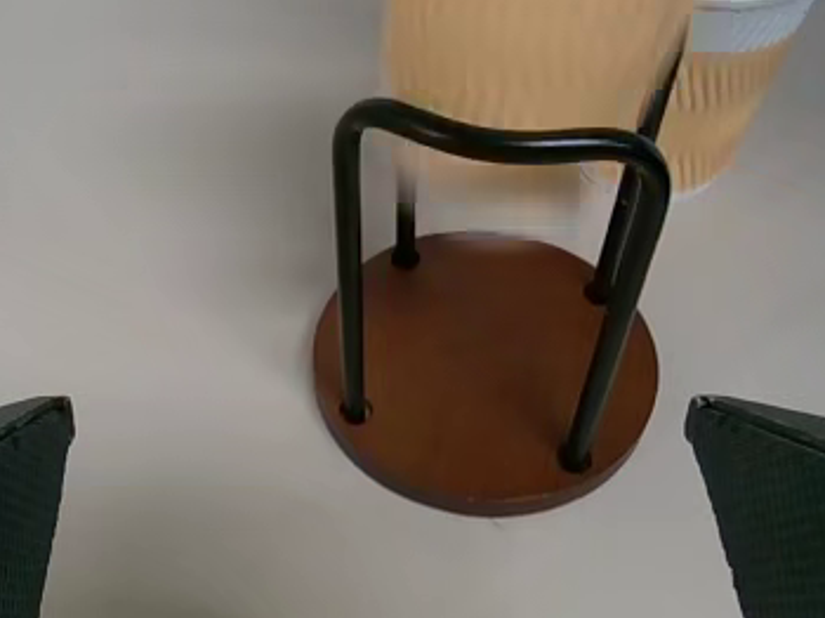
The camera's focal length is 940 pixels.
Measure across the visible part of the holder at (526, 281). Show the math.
Actual size ≈ 7.0 cm
Edges: (338, 268), (642, 289)
Apparent size = √((642 − 338)² + (289 − 268)²) = 305 px
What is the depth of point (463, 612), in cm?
24.8
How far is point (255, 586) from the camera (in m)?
0.256
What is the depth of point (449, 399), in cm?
27.7
